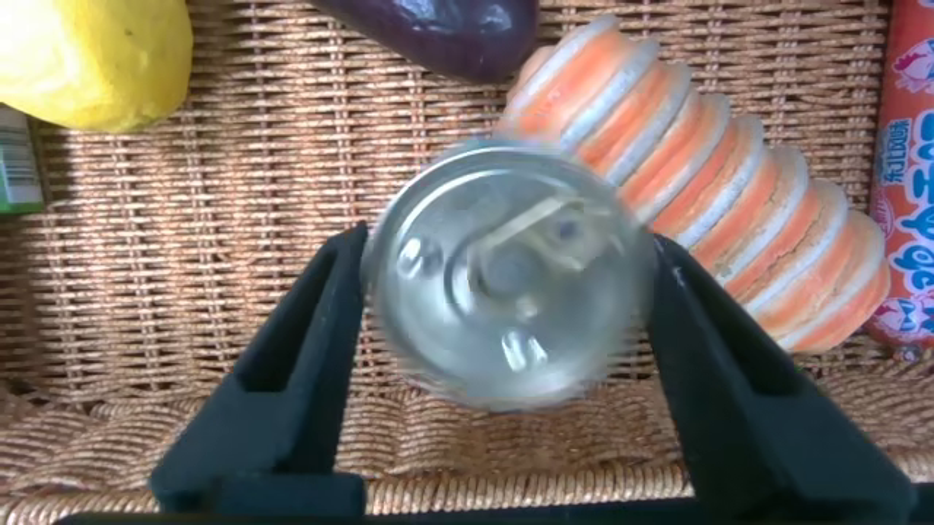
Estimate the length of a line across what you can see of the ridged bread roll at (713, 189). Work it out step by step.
True span ≈ 14.4 cm
Endpoints: (537, 51), (873, 314)
Span in the image = √((873 − 537)² + (314 − 51)²) = 427 px
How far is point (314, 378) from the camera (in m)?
0.081
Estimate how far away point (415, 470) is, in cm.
14.8
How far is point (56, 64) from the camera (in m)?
0.125
